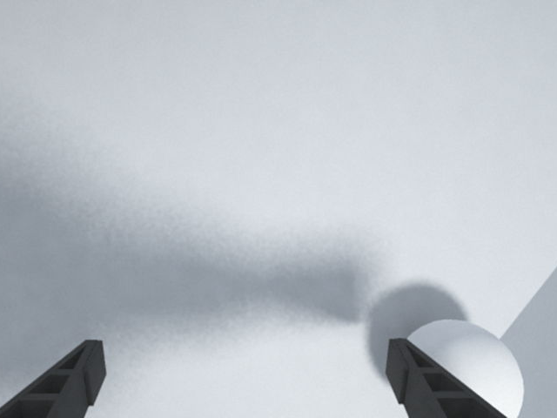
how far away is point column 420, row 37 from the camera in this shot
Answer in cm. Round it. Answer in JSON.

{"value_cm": 19}

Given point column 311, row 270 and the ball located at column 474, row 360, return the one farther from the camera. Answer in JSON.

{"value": "point column 311, row 270"}

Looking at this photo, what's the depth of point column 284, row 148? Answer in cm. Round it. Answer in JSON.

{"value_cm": 18}

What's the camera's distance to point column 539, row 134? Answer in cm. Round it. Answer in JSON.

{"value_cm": 20}

